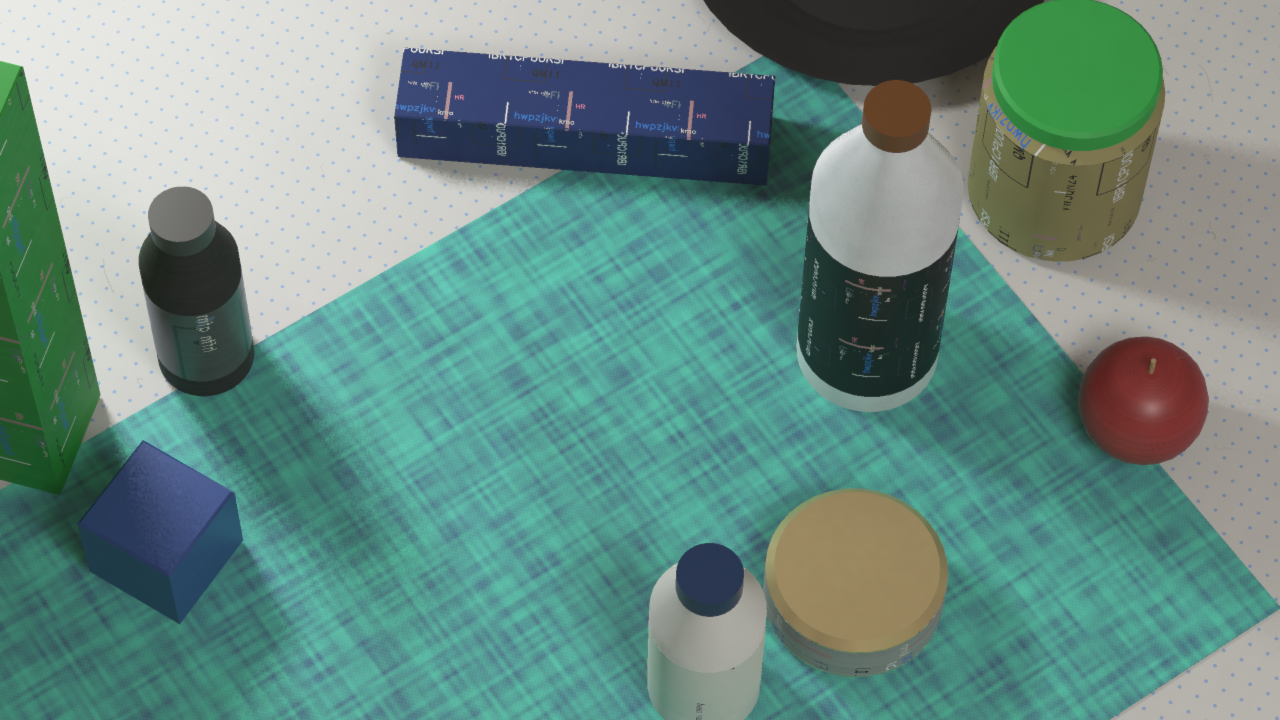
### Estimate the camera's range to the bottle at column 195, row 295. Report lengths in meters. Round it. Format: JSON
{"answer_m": 1.8}

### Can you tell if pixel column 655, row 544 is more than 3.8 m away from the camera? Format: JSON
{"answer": false}

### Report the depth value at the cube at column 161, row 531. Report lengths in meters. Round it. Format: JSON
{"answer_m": 1.7}

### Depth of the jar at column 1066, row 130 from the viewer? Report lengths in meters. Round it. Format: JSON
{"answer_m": 1.8}

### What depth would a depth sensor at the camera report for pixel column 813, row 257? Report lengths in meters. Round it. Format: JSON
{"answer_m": 1.8}

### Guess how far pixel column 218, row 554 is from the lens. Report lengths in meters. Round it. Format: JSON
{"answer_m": 1.8}

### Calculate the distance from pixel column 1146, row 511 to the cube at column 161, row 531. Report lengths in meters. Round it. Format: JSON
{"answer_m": 0.5}

